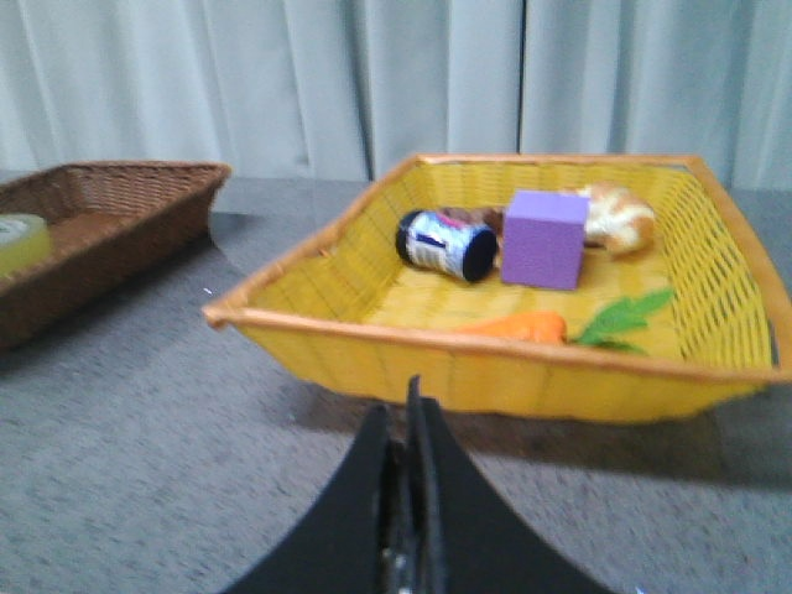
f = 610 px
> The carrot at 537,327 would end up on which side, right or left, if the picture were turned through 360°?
right
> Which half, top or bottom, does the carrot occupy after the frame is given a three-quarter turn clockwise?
top
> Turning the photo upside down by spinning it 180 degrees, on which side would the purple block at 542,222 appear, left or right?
left
